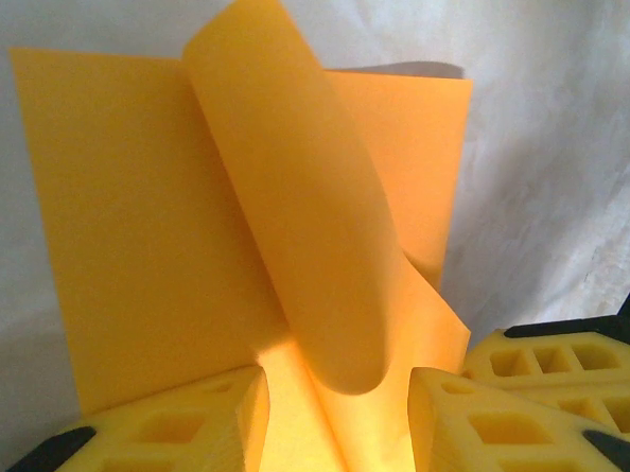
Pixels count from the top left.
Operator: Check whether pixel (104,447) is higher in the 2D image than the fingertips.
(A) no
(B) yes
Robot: (A) no
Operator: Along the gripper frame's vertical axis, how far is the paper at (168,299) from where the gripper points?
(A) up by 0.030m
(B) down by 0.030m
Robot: (A) up by 0.030m
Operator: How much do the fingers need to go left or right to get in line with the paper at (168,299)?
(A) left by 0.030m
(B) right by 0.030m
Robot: (A) left by 0.030m
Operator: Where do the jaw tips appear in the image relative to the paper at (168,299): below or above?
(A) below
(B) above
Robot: (A) below
